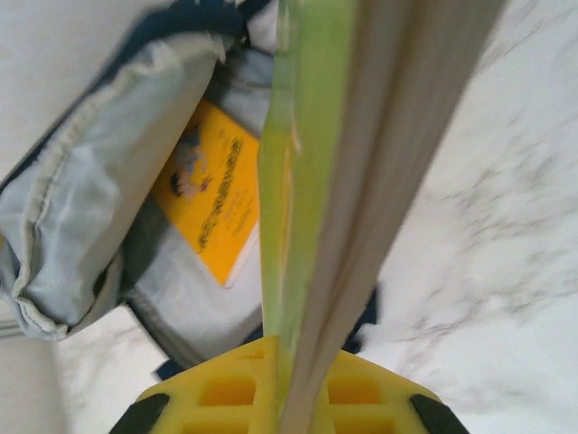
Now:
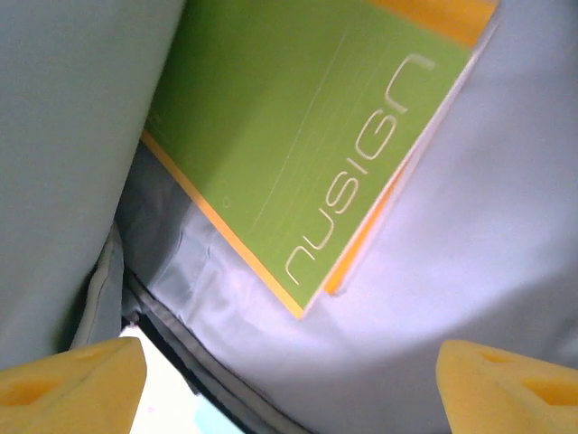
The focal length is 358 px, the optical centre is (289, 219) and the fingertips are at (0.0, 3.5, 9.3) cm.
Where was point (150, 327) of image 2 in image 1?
[133, 307]
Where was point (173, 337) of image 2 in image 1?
[146, 313]
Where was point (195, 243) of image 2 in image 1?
[164, 259]
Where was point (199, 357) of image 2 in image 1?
[157, 325]
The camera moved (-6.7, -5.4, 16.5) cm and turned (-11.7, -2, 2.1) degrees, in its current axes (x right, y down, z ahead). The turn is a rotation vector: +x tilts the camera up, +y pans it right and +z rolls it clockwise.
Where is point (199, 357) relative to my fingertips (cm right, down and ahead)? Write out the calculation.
In image 1: (157, 325)
Lens distortion: small
Corrected for the turn = (157, 325) rotated by (11.7, 2, -2.1) degrees = (178, 253)
Disparity in y = 253 − 357 = -104 px
Pixels from centre = 253 − 219 = 34 px
Depth = (focal length × move down − pixels from centre × move ahead) ÷ disparity = (358 × (-5.4) − 34 × 16.5) ÷ (-104) = (-1933.2 − 561) ÷ (-104) = -2494.2 ÷ (-104) = 24.0 cm
Right of the camera = (x − centre x) × depth ÷ focal length = (199 − 289) × 24.0 ÷ 358 = -6.0 cm
Down from the camera = (y − centre y) × depth ÷ focal length = (357 − 219) × 24.0 ÷ 358 = 9.3 cm
Offset = (right, down, depth) − fingertips = (-6.0, 9.3, 24.0) − (0.0, 3.5, 9.3) = (-6.0, 5.8, 14.7) cm
Between the fingers? no
